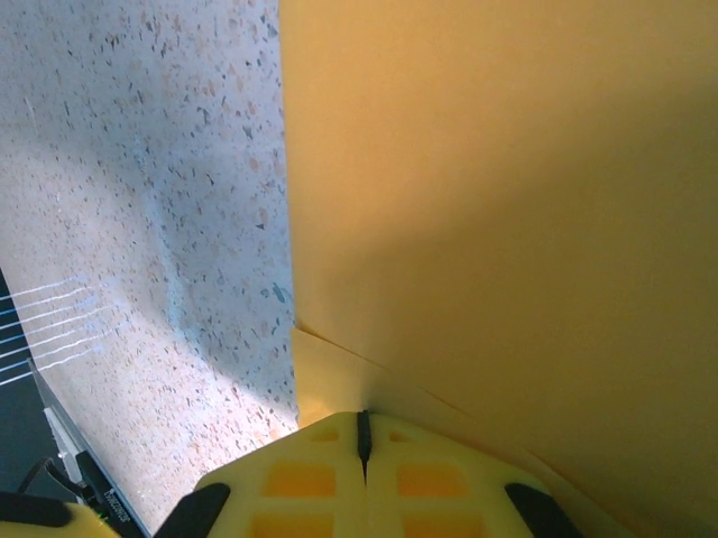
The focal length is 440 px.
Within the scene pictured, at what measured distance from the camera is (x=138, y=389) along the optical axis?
0.223m

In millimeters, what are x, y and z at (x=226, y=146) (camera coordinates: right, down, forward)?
(-31, -29, 101)

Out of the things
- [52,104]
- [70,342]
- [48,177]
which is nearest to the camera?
[52,104]

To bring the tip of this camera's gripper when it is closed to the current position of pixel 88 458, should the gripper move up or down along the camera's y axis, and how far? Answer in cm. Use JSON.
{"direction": "down", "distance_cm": 14.7}

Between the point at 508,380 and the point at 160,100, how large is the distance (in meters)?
0.110

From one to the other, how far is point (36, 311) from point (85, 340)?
0.171m

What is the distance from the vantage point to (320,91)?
7.5 cm

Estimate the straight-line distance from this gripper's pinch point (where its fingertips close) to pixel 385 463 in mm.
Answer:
26

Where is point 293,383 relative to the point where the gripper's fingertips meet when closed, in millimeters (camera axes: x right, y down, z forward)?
(-18, -7, 18)

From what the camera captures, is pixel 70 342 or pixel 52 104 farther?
pixel 70 342

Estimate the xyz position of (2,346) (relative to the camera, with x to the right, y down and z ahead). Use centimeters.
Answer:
(-45.2, 9.3, 54.8)

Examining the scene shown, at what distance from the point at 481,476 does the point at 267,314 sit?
0.065 meters

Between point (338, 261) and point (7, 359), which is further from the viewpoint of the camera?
point (7, 359)

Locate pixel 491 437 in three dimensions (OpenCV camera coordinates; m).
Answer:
(0.022, 0.027, 0.072)

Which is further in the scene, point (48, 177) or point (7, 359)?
point (7, 359)

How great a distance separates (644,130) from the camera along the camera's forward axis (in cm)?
4.5

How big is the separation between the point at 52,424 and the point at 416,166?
2.262 feet

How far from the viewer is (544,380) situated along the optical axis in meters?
0.062

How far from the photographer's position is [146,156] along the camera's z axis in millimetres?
133

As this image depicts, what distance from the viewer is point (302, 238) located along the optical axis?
9.1 cm

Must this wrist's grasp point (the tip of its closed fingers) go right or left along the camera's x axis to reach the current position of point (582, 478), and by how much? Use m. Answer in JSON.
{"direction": "right", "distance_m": 0.031}

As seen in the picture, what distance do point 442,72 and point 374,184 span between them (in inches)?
0.82

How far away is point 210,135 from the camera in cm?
10.4

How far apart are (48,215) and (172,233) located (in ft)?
0.543

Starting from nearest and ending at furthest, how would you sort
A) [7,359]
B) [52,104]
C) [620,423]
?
1. [620,423]
2. [52,104]
3. [7,359]

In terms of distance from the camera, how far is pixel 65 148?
18.8 cm

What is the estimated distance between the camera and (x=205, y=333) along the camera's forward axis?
0.463ft
